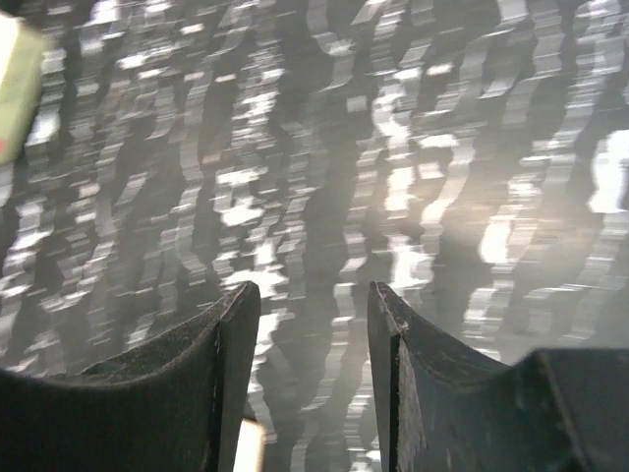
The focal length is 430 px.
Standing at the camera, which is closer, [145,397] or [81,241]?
[145,397]

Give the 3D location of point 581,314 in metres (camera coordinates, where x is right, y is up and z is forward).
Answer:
(0.169, -0.049, 0.260)

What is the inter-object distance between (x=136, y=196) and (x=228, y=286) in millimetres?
107

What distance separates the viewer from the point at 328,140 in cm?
30.4

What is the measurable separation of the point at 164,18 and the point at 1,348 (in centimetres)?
31.7

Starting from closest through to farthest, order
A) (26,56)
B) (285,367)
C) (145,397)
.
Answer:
(145,397)
(285,367)
(26,56)

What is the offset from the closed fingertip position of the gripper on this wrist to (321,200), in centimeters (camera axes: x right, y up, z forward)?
(0.7, 4.5, 15.6)

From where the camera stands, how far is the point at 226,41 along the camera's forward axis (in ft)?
1.067

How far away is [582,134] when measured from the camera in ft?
0.852

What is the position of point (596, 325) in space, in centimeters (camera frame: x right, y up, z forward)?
(17.7, -5.7, 25.8)

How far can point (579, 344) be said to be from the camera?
259mm

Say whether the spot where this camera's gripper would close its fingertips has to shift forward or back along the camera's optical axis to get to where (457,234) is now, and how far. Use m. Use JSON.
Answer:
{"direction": "forward", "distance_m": 0.131}

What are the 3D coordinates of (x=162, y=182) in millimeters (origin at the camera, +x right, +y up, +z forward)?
(-119, 42, 340)

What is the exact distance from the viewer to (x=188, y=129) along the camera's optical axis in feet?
1.095

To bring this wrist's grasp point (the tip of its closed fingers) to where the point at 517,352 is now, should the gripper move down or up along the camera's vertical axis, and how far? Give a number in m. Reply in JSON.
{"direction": "down", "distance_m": 0.057}

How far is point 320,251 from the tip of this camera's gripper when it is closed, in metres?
0.157

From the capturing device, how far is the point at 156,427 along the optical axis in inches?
2.43

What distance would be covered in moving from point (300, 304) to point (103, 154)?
204 mm

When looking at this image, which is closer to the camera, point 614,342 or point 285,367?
point 614,342

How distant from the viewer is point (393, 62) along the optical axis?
29.2 cm

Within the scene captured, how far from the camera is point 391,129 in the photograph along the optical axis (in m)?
0.292

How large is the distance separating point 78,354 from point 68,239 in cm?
9.7

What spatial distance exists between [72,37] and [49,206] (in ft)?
0.464

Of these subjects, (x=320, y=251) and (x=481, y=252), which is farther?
(x=320, y=251)

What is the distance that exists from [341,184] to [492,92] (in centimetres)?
11.7

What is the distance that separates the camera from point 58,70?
36.6 centimetres

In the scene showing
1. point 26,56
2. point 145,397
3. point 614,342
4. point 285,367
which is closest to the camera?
point 145,397
